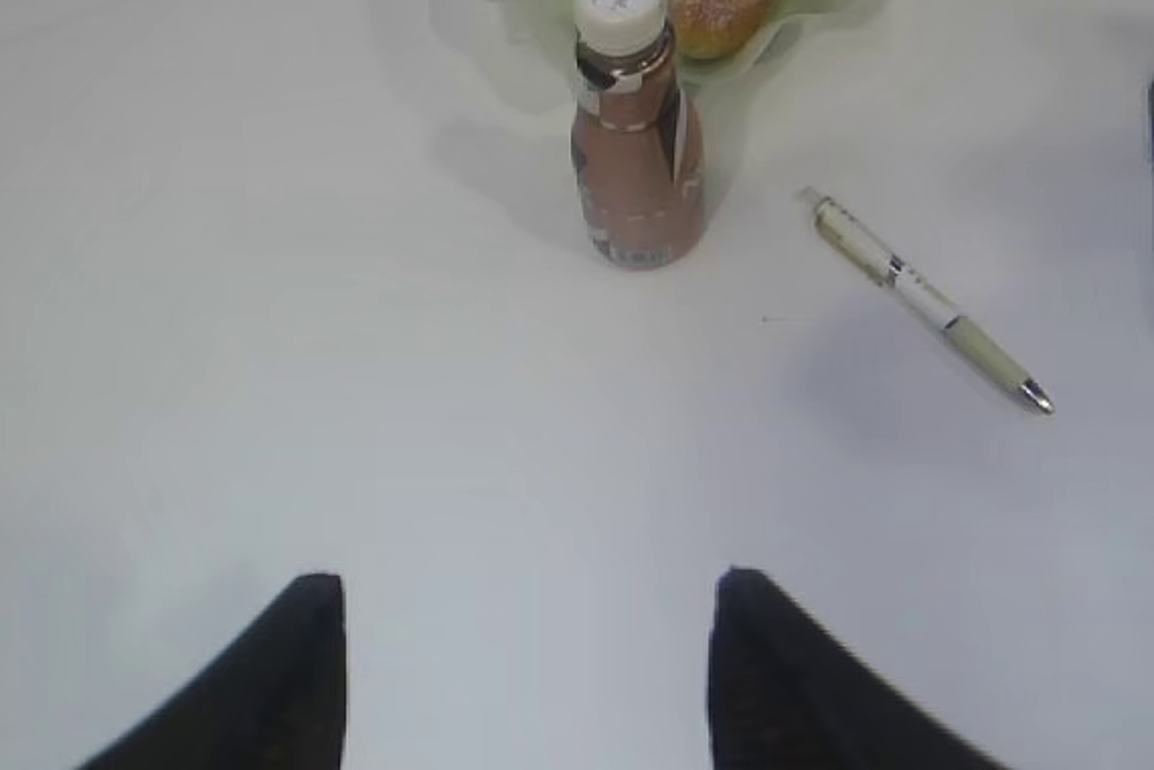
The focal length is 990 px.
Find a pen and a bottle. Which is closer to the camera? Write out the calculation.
Pen: pixel (841, 229), depth ≈ 47.0 cm
Bottle: pixel (638, 144), depth ≈ 40.1 cm
Depths: 40.1 < 47.0
Closer to the camera: bottle
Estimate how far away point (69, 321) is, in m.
0.550
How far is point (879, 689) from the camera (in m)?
0.091
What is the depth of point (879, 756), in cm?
7.9
